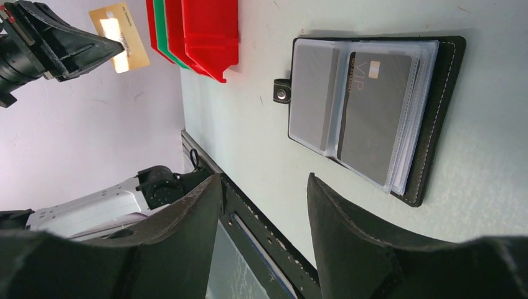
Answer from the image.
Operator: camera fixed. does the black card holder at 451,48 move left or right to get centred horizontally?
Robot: left
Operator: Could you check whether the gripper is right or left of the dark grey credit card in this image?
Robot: left
